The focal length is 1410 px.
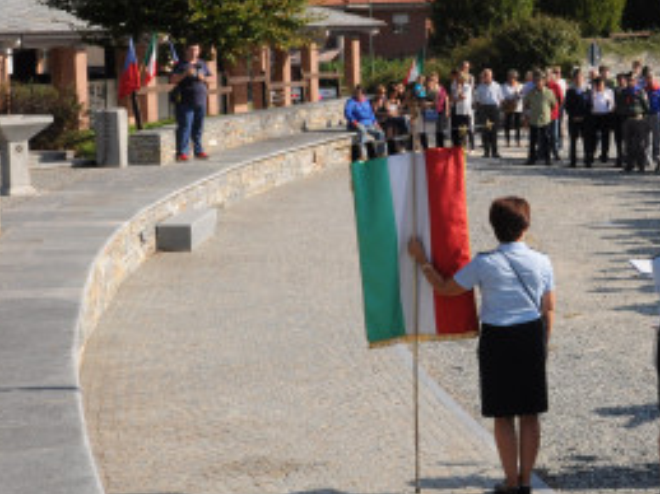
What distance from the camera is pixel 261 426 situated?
9.60 meters

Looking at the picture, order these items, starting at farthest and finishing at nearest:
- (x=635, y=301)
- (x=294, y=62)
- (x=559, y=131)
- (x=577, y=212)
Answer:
(x=294, y=62) → (x=559, y=131) → (x=577, y=212) → (x=635, y=301)

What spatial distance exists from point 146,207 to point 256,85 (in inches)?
649

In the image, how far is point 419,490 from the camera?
8.08 m

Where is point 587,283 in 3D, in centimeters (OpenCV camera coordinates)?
(268, 39, 1452)

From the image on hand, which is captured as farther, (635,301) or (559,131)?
(559,131)

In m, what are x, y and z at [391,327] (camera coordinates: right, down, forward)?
(0.36, 0.47, 8.35)

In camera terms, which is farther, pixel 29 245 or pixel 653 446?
pixel 29 245

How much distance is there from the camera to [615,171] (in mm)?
25079

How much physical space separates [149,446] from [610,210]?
39.3ft

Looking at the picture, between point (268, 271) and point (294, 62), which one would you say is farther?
point (294, 62)

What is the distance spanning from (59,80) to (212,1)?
12.2m

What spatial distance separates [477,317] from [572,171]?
17373mm

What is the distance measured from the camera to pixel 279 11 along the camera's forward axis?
2755 cm

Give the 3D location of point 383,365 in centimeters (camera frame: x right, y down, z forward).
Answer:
(43, 94, 1129)

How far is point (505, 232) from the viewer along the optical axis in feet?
24.6

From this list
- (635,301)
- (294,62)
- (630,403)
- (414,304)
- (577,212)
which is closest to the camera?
(414,304)

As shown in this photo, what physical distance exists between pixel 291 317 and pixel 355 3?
65161 mm

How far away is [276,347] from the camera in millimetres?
12014

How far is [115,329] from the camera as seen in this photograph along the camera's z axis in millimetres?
12940

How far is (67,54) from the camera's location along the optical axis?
123ft

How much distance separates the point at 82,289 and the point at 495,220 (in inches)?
228

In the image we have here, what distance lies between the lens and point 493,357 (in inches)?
299
